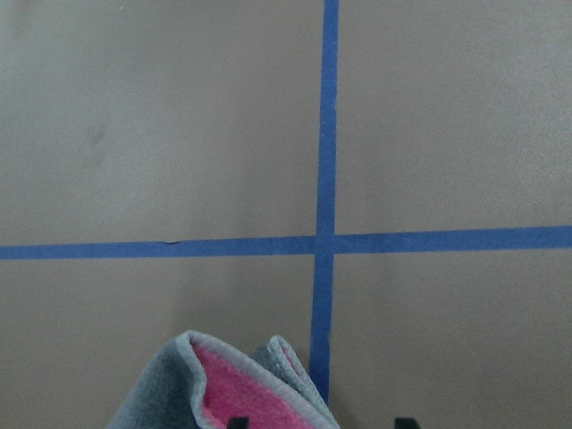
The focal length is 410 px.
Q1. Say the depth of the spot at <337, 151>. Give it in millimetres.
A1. Maybe 234 mm.

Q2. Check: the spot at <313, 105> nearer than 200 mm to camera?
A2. No

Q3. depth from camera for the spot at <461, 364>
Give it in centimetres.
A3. Around 17.6 cm.

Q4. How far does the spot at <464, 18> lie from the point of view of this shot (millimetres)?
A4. Its depth is about 236 mm.

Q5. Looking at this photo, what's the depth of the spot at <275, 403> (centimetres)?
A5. The camera is 17.5 cm from the spot at <275, 403>.

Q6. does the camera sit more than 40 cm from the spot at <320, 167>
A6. No

